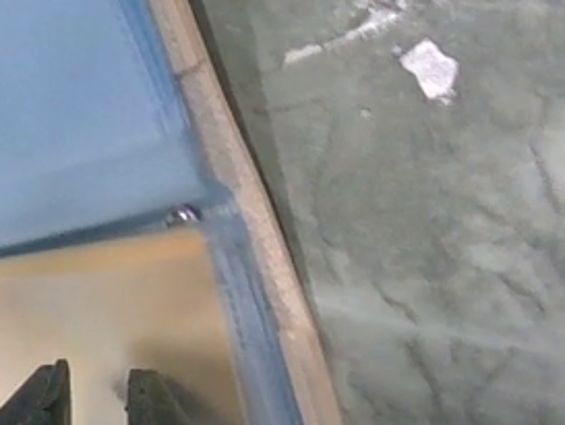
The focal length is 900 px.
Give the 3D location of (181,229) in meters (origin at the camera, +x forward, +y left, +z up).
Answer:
(0.143, 0.016, -0.003)

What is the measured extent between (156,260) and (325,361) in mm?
32

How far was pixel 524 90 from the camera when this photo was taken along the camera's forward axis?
0.390ft

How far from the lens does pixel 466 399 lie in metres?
0.132

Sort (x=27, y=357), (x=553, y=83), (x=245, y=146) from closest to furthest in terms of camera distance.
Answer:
(x=553, y=83) → (x=245, y=146) → (x=27, y=357)

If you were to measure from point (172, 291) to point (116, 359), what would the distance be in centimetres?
2.0

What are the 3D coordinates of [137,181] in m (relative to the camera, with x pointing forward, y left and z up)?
(0.142, 0.023, 0.005)

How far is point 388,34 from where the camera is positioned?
12.5cm

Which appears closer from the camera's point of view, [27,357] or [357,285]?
[357,285]

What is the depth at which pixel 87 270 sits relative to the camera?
15.3 cm

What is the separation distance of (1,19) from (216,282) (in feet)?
0.181

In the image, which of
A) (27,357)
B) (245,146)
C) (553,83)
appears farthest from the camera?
(27,357)

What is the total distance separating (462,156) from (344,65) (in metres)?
0.021

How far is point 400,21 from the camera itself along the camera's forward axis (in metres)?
0.124

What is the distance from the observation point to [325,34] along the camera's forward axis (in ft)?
0.426

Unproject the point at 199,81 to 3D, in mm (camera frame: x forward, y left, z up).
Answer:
(136, 13, 19)

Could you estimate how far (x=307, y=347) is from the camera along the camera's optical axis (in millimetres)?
141

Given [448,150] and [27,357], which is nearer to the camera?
[448,150]

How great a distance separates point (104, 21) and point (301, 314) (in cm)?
5.4

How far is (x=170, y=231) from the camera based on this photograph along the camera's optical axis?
143mm

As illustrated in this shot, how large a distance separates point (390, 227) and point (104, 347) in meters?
0.056

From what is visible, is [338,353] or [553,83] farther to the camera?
[338,353]

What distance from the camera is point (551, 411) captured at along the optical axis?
0.415 ft
